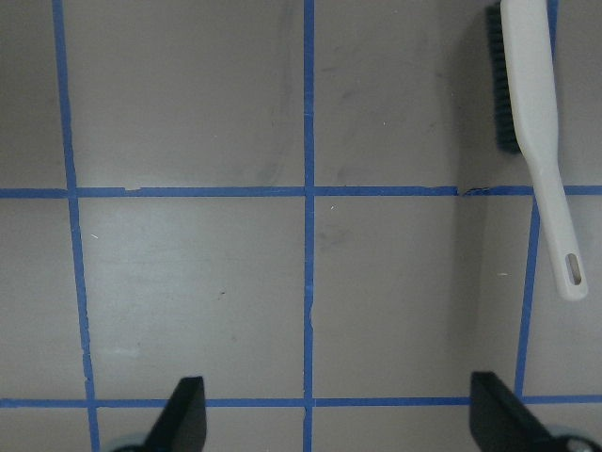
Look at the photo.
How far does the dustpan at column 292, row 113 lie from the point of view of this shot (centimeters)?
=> I can't tell, because I don't see any dustpan.
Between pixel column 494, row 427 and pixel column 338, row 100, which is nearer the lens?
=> pixel column 494, row 427
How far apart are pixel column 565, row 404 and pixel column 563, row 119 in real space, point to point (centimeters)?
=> ~32.2 cm
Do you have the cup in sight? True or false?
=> false
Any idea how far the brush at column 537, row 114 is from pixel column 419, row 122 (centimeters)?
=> ~10.6 cm
